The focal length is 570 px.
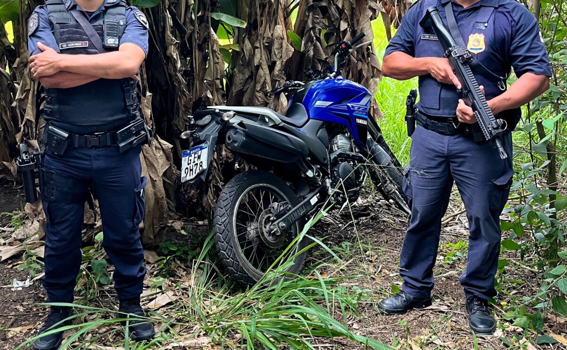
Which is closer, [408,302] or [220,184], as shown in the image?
[408,302]

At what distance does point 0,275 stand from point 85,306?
3.41 ft

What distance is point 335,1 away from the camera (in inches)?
170

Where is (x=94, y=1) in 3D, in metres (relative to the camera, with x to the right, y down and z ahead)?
(-0.93, -0.85, 2.80)

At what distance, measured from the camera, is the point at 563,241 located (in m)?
3.21

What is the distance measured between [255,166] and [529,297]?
1.86 meters

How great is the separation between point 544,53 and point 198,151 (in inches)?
73.6

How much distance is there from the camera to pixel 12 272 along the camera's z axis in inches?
140

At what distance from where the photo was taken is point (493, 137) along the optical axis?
2.78m

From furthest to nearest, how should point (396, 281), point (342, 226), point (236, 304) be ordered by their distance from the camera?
point (342, 226) > point (396, 281) > point (236, 304)

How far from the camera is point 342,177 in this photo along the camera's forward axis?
3965 mm

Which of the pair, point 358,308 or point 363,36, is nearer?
point 358,308

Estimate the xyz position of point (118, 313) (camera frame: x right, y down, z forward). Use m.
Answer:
(-0.89, 0.75, 3.08)

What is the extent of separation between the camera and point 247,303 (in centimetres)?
331

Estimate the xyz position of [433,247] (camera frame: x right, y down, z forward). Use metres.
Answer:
(0.86, 0.41, 3.25)

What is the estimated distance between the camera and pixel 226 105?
416 centimetres

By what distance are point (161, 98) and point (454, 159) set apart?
2.05 metres

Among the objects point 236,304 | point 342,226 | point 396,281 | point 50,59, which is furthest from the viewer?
point 342,226

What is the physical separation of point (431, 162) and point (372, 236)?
140 centimetres

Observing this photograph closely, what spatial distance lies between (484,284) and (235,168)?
77.0 inches

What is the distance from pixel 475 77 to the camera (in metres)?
2.90

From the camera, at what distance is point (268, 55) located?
4.02 metres

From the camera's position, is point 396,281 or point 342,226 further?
point 342,226
